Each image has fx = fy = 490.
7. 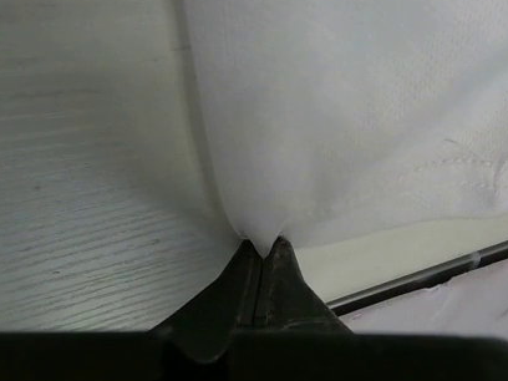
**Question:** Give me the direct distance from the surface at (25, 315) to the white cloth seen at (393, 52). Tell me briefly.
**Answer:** I get 11.7 centimeters.

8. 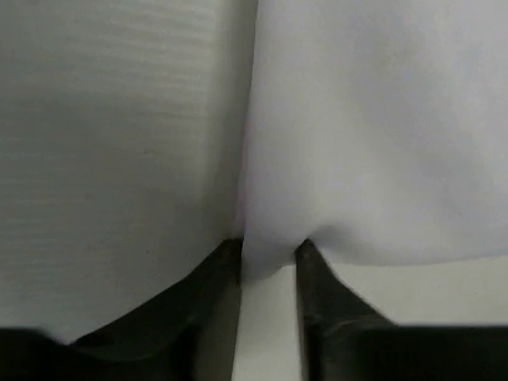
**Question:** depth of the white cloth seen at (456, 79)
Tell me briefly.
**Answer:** Approximately 13.9 centimeters.

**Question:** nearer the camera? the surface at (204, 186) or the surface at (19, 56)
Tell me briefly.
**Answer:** Going with the surface at (19, 56).

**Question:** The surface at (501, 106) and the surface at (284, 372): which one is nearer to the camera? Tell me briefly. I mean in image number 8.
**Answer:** I'd say the surface at (501, 106).

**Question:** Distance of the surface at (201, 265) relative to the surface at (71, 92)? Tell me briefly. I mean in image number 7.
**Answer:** 7.0 centimeters

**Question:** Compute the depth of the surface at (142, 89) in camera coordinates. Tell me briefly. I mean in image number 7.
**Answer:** 9.8 centimeters, roughly.

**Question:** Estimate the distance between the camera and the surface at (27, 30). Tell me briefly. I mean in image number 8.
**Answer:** Approximately 10.1 centimeters.

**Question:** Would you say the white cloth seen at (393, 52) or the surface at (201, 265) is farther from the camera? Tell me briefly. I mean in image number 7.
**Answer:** Farther: the surface at (201, 265)

